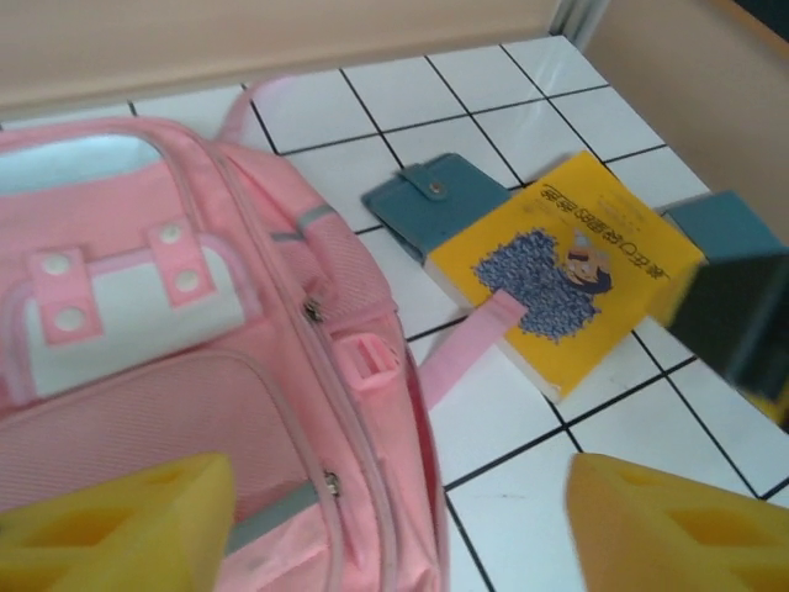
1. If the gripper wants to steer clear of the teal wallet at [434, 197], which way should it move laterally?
Left.
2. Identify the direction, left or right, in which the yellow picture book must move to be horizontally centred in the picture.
Left.
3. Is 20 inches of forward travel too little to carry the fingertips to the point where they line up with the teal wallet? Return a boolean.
False
